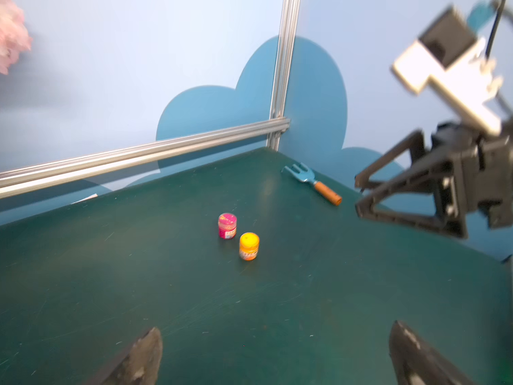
### From the wrist camera's view, which side of the small pink jar seen at (226, 218) faces toward the gripper: left or right?
right

### Would a sideways shift to the camera's left take the gripper away from or toward the small pink jar seen at (226, 218)?
toward

